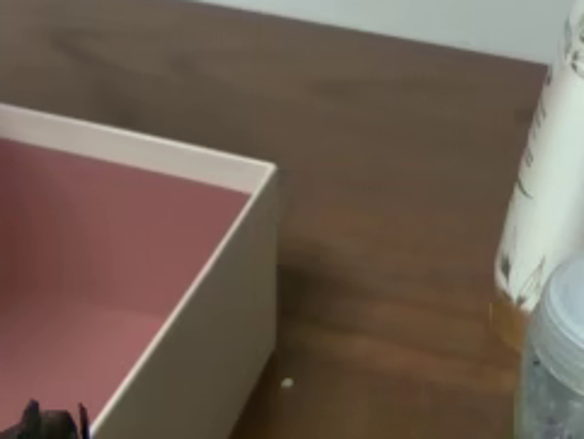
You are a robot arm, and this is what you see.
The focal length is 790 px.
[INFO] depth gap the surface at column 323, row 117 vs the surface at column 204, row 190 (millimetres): 202
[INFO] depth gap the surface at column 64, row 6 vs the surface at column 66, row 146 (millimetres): 305
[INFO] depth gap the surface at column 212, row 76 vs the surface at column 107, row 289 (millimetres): 187
